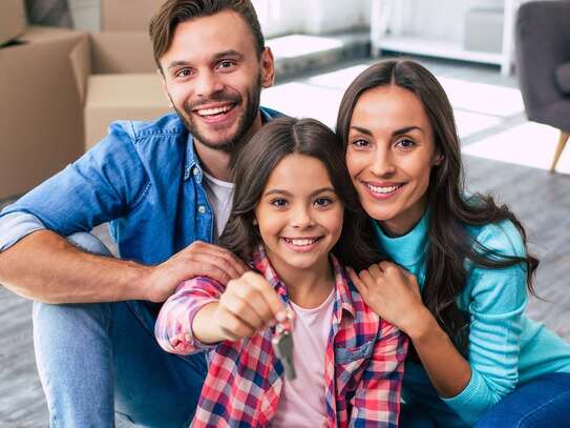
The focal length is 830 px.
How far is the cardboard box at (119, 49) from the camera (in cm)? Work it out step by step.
Endpoints: (91, 53), (152, 51)
True size ~ 24.9 cm
Apparent size = sqrt((152 - 91)**2 + (53 - 51)**2) = 61 px
Depth = focal length * true size / apparent size = 830 * 24.9 / 61 = 338.8 cm
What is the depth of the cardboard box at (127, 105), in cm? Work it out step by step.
Endpoints: (84, 109), (169, 109)
True size ~ 30.7 cm
Apparent size = 169 - 84 = 85 px
Depth = focal length * true size / apparent size = 830 * 30.7 / 85 = 299.8 cm
